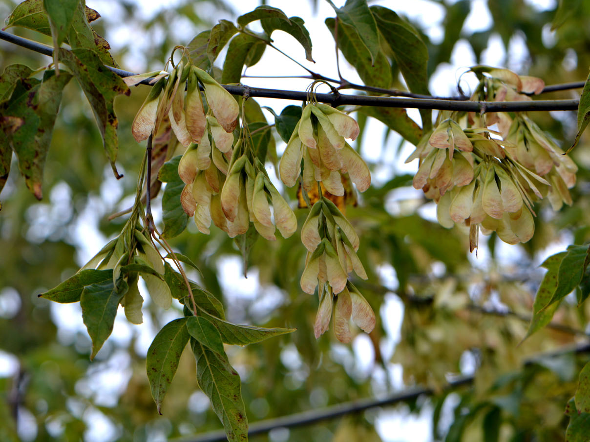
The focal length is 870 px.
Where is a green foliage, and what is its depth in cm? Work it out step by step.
Pixel: (165, 357)
Endpoints: (157, 411), (177, 319)
Apparent size = sqrt((177 - 157)^2 + (411 - 319)^2) = 94 px
Actual size ≈ 4.6 cm
Distance from the camera = focal length * actual size / apparent size = 870 * 4.6 / 94 = 42.6 cm
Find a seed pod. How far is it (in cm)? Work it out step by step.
Pixel: (194, 110)
Endpoints: (191, 71), (198, 143)
Apparent size = sqrt((198 - 191)^2 + (143 - 71)^2) = 72 px
Actual size ≈ 3.4 cm
Distance from the camera = focal length * actual size / apparent size = 870 * 3.4 / 72 = 41.1 cm
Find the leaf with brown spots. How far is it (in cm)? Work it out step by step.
Pixel: (97, 93)
Endpoints: (81, 48), (119, 177)
Apparent size = sqrt((119 - 81)^2 + (177 - 48)^2) = 134 px
Actual size ≈ 6.4 cm
Distance from the camera = focal length * actual size / apparent size = 870 * 6.4 / 134 = 41.6 cm
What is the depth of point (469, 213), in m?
0.457
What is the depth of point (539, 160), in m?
0.509
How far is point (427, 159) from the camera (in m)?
0.475
